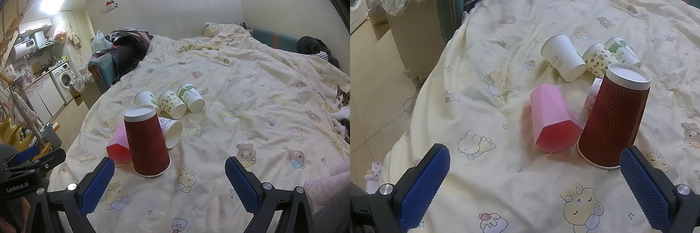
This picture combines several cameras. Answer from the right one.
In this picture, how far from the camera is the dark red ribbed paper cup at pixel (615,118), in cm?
That's 22.9 centimeters.
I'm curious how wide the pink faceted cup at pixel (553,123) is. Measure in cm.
I'd estimate 5.6 centimeters.
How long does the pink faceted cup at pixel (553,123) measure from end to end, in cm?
It's 10.6 centimeters long.
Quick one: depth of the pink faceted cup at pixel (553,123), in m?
I'd say 0.253 meters.
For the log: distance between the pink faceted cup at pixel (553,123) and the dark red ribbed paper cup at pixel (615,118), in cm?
It's about 7.8 centimeters.
